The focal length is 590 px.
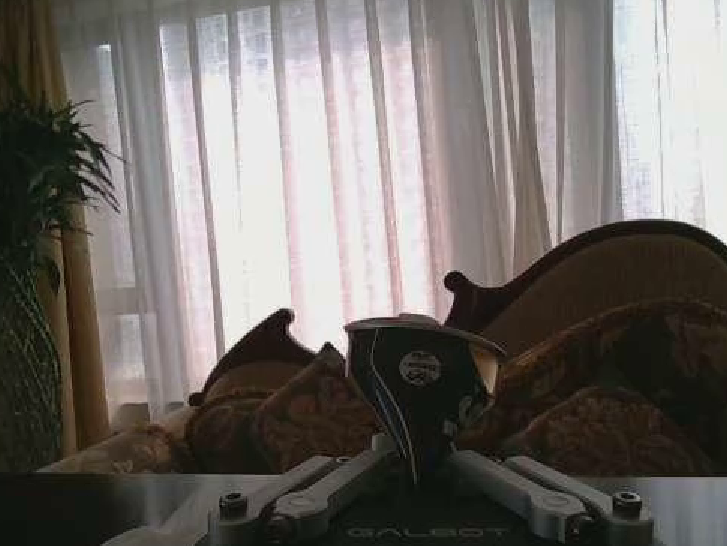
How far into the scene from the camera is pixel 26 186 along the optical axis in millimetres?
1894

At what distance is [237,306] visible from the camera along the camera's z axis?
2.519 m

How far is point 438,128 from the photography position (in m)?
2.308

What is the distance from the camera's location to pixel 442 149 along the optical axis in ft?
7.563

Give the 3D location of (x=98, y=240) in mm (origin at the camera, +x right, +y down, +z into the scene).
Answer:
(-1201, -143, 2689)

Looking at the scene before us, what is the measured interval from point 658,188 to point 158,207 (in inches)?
80.33

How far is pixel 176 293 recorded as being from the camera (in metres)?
2.593

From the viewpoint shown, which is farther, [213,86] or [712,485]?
[213,86]

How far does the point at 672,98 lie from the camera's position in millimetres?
2117

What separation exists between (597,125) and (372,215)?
911 mm

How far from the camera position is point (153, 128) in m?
2.610

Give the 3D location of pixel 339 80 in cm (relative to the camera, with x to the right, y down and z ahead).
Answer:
(-9.5, -77.2, 240.3)

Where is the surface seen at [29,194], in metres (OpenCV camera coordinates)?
(-1.070, -0.250, 1.910)

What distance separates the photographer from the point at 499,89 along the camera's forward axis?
7.399ft

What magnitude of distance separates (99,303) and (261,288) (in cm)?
80.2

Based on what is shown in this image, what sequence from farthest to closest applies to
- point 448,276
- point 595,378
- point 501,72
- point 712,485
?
point 501,72 > point 448,276 > point 595,378 > point 712,485

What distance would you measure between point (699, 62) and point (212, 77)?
1894 mm

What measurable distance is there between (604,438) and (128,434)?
118.9cm

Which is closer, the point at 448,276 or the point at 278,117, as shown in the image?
the point at 448,276

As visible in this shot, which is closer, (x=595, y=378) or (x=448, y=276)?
(x=595, y=378)

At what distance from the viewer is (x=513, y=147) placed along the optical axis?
2.241 metres

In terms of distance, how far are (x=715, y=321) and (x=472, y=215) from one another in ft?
3.589

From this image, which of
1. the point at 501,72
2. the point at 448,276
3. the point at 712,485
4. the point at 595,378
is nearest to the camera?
the point at 712,485
